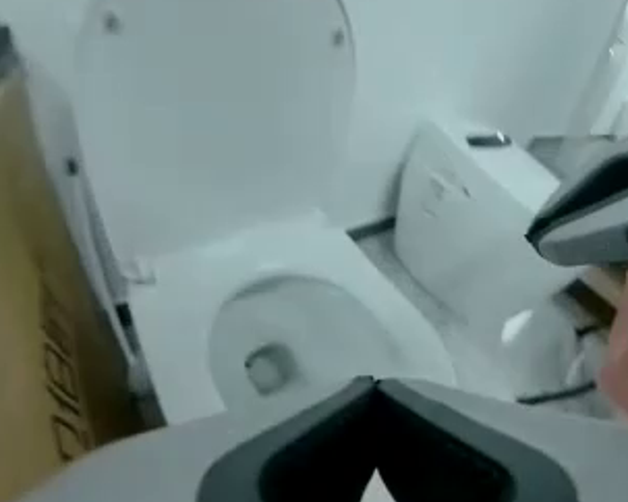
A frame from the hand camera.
> Which is closest to the camera between the spot at pixel [141, 65] and the spot at pixel [490, 65]?
The spot at pixel [141, 65].
> Would you say the spot at pixel [384, 86] sits under 30cm away from the camera?
No.
> Which one is more distant from the lens: the spot at pixel [270, 40] or the spot at pixel [454, 322]?
The spot at pixel [454, 322].
> What's the depth to the spot at pixel [390, 256]? A rough figure will do.
125cm.
> Depth to the spot at pixel [266, 276], please. A rough figure will do.
49cm.
